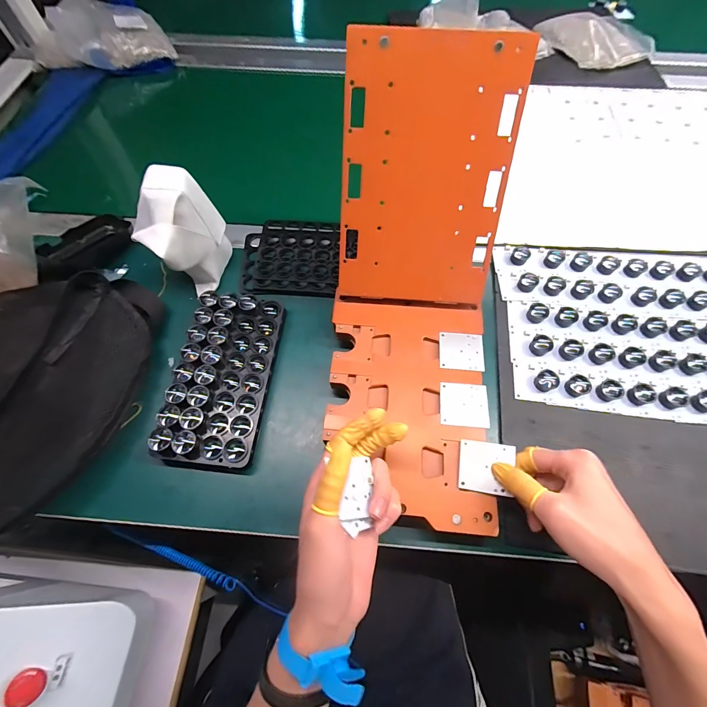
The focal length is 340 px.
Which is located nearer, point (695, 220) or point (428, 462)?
point (428, 462)

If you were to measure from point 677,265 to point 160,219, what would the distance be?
622 mm

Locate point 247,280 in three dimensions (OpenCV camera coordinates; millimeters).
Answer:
(-138, -95, 450)

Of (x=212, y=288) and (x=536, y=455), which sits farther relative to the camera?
(x=212, y=288)

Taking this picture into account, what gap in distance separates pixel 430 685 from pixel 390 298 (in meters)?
0.424

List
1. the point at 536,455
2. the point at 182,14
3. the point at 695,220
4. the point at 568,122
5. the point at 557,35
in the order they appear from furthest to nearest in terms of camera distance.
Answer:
1. the point at 182,14
2. the point at 557,35
3. the point at 568,122
4. the point at 695,220
5. the point at 536,455

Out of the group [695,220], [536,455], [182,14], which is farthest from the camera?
[182,14]

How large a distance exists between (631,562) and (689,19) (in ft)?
4.492

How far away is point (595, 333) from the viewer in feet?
1.360

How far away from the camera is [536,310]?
0.410 meters

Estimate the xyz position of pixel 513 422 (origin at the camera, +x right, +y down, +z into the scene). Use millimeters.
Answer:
(174, 74, 374)

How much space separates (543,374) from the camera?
0.377 metres

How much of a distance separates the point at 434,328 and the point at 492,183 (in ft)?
0.505

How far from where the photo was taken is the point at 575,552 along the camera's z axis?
0.822 ft

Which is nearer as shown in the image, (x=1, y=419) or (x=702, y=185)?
(x=1, y=419)

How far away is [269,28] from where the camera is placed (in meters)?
1.235

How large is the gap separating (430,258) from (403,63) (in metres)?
0.170

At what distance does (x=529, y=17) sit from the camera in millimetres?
694

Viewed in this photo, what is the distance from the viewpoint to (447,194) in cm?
34.6

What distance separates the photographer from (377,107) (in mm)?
313

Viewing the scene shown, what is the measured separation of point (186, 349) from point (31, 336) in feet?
0.545

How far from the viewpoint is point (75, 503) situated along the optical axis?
12.79 inches

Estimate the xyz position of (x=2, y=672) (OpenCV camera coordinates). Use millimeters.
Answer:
(-335, 305, 329)
